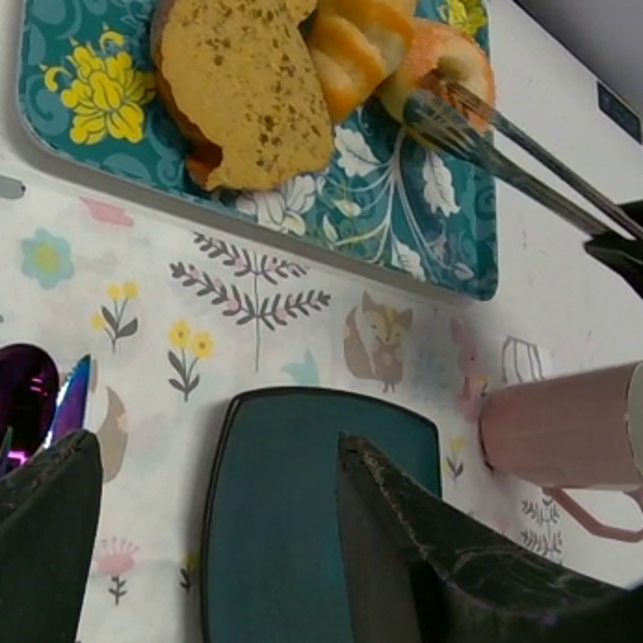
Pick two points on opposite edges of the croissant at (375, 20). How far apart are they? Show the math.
True size ≈ 5.8 cm
Edge pixels: (318, 5), (411, 30)
Apparent size = √((411 - 318)² + (30 - 5)²) = 96 px
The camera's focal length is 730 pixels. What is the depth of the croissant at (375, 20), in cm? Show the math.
Depth = focal length × true size / apparent size = 730 × 5.8 / 96 = 44.1 cm
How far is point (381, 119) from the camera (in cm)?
49.6
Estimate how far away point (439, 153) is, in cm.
53.8
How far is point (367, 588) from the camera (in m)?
0.11
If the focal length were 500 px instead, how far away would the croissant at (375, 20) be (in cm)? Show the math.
Depth = focal length × true size / apparent size = 500 × 5.8 / 96 = 30.2 cm
